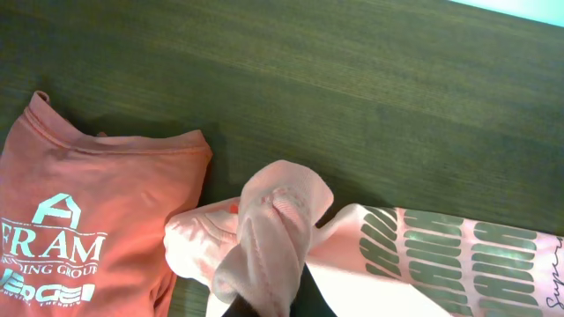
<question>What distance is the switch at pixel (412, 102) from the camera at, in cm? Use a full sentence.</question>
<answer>This photo doesn't show any switch.</answer>
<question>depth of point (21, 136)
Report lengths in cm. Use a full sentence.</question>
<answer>In camera coordinates, point (21, 136) has a depth of 26.8 cm.</answer>
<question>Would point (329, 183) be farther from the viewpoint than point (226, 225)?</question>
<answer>yes</answer>
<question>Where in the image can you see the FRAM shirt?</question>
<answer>(70, 230)</answer>
